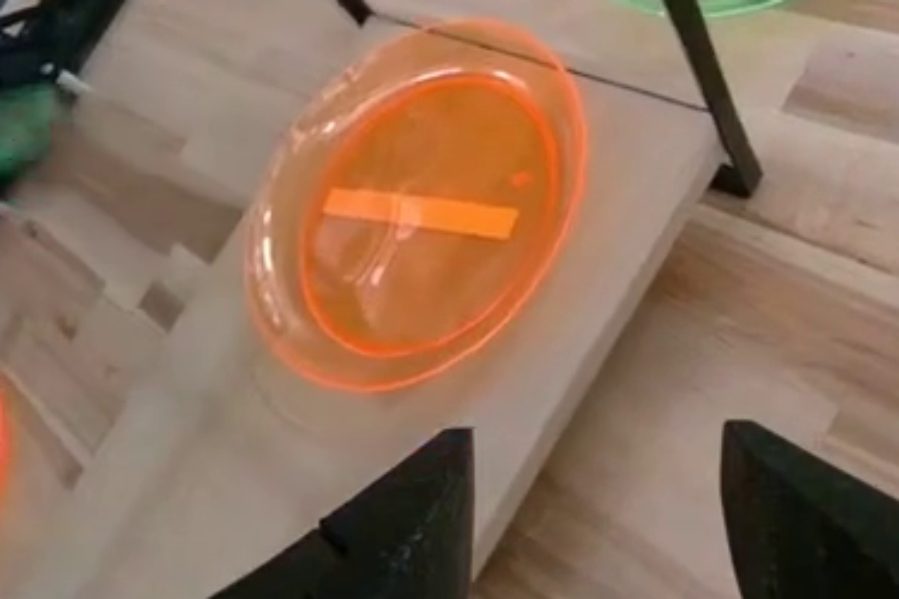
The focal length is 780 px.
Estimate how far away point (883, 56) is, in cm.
30.0
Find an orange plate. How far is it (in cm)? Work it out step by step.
Pixel: (418, 207)
Endpoints: (274, 348), (559, 63)
Apparent size = sqrt((559 - 274)**2 + (348 - 63)**2) = 403 px
Actual size ~ 16.2 cm
Distance from the camera = focal length * actual size / apparent size = 780 * 16.2 / 403 = 31.4 cm
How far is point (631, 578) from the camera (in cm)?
27.9
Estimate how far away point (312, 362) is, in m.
0.311
